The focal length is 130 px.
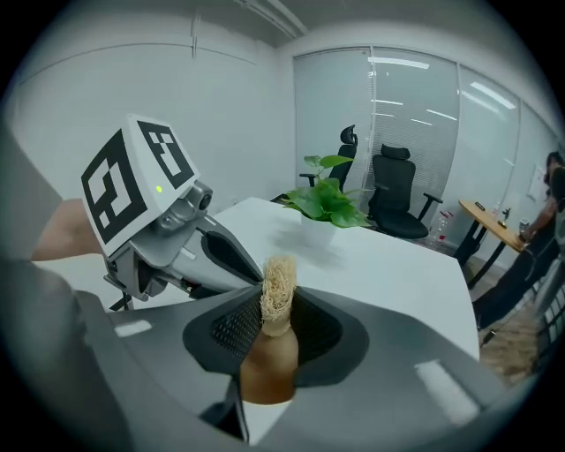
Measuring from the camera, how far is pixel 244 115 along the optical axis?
1273 millimetres

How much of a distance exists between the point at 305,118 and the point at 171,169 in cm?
221.2

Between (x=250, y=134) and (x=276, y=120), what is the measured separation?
522mm

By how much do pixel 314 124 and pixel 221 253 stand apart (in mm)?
2132

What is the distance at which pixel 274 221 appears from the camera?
0.469 meters

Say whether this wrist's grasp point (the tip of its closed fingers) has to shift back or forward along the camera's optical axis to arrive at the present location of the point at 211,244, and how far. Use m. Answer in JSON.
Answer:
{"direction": "forward", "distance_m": 0.032}

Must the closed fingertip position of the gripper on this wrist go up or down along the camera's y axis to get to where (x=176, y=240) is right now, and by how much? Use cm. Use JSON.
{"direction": "up", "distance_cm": 4.0}

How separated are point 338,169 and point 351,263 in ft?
3.871

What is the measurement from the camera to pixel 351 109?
4.111 feet

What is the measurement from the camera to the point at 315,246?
34.0 centimetres

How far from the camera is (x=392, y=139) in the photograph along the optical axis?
1.158 metres

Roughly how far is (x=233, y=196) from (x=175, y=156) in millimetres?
1590

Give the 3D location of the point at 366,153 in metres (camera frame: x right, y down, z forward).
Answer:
(1.099, -0.886, 1.425)

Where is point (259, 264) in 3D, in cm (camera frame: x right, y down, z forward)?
(-5.0, 10.1, 30.9)

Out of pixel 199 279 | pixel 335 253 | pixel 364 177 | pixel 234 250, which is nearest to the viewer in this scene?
pixel 199 279

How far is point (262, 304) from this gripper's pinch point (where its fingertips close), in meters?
0.019

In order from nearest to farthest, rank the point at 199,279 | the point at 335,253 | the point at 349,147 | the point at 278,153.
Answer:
the point at 199,279 < the point at 335,253 < the point at 349,147 < the point at 278,153

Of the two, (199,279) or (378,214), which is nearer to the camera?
(199,279)

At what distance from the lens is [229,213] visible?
20.95 inches

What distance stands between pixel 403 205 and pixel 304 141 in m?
1.586

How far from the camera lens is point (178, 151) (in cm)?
8.9

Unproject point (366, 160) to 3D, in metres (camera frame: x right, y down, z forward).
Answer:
(1.112, -0.805, 1.465)

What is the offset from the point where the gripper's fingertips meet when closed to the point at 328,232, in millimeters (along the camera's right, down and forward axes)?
(119, -29, 195)

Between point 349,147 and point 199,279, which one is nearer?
point 199,279

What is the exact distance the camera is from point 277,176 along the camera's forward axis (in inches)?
79.34

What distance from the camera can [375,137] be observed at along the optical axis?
1268 mm

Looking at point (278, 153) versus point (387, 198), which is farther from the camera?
point (278, 153)
